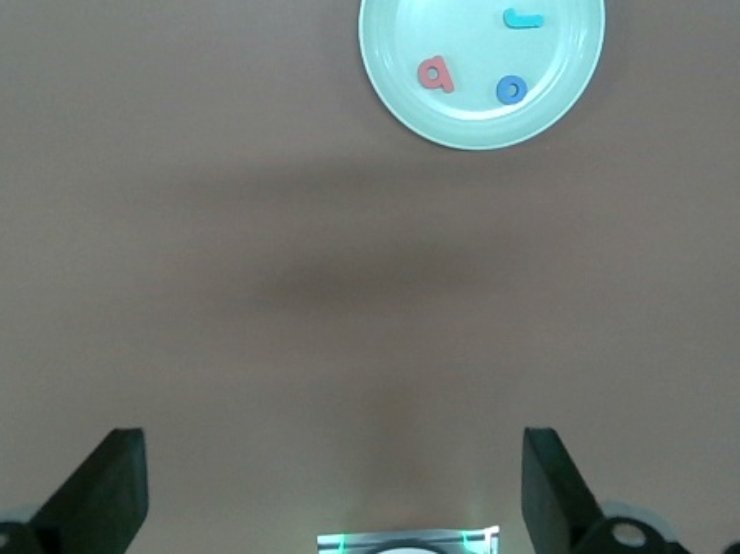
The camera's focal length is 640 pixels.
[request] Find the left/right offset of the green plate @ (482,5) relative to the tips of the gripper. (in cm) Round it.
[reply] To be in line with the green plate @ (482,5), the fingertips should slide 10 cm right.
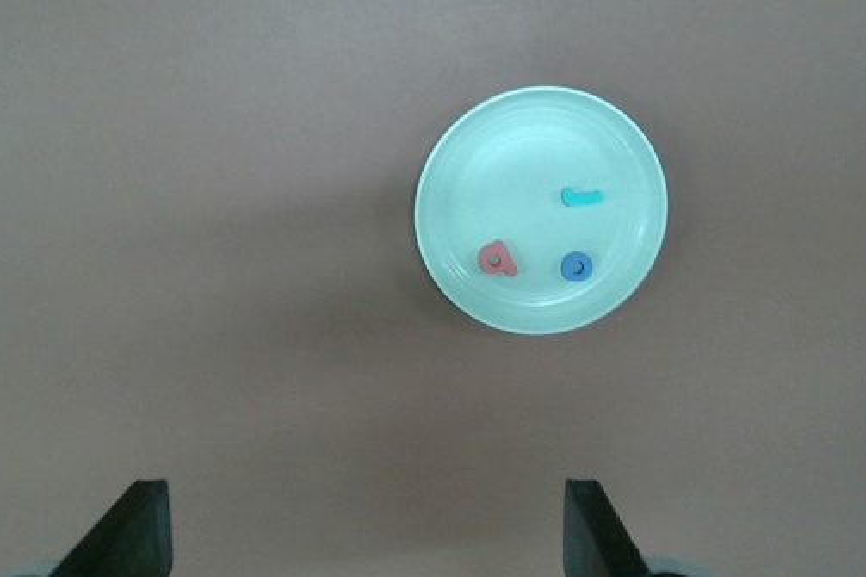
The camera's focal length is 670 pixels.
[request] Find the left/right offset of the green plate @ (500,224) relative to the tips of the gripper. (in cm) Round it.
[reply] To be in line with the green plate @ (500,224), the fingertips should slide 8 cm right.
